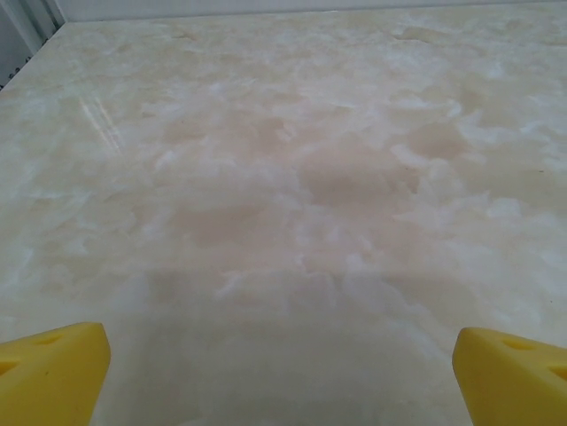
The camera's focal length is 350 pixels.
Please compare the surface at x=356, y=153 and the surface at x=230, y=229 and say which is nearer to the camera. Answer in a sentence.
=> Looking at the surface at x=356, y=153 and the surface at x=230, y=229, what sits nearer the lens is the surface at x=230, y=229.
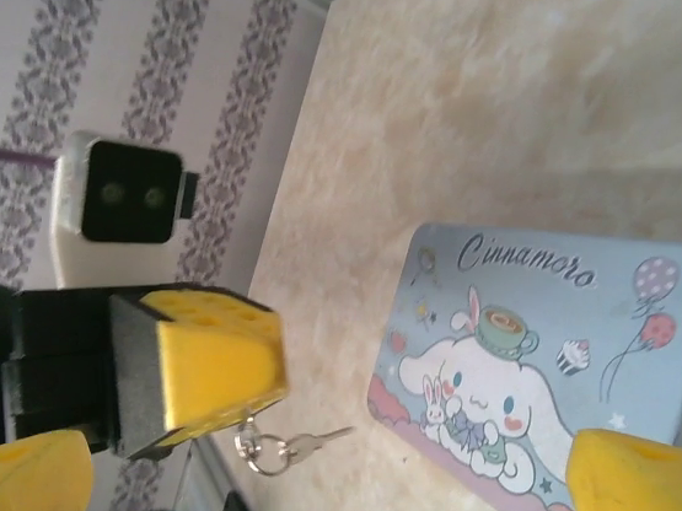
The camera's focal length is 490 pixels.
Please compare the surface at x=498, y=50 and the surface at x=460, y=374 and say which is nearer to the camera. Answer in a sentence.
=> Looking at the surface at x=498, y=50 and the surface at x=460, y=374, what sits nearer the lens is the surface at x=460, y=374.
